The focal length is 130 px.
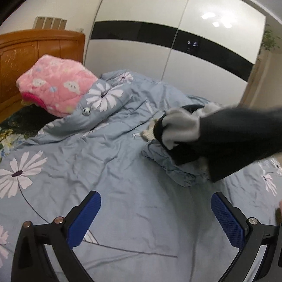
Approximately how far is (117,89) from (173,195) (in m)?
0.487

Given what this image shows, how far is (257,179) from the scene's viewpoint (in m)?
0.415

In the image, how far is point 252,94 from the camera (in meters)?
2.213

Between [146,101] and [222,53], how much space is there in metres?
1.262

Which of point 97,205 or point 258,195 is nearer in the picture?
point 97,205

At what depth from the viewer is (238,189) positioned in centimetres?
37.8

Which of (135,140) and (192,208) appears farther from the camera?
(135,140)

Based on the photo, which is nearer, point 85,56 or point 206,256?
point 206,256

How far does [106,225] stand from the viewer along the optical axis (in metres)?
0.260

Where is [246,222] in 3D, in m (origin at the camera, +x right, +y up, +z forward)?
(0.066, -0.051, 0.052)

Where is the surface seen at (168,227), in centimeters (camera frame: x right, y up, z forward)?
(6.5, -21.1, 27.2)

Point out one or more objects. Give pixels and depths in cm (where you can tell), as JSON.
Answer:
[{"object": "floral duvet", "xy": [87, 163], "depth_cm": 36.1}, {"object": "headboard", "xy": [7, 63]}]

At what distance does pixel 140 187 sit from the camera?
0.355m

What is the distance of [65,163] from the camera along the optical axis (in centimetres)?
37.3

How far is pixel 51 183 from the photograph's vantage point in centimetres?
31.0

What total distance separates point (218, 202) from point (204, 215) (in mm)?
282

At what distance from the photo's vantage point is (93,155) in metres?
0.380

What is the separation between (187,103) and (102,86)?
507 mm
